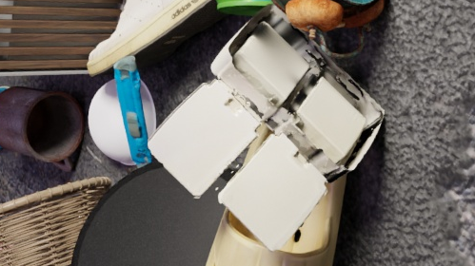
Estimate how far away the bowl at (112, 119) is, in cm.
103.7
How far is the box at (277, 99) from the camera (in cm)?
72.0
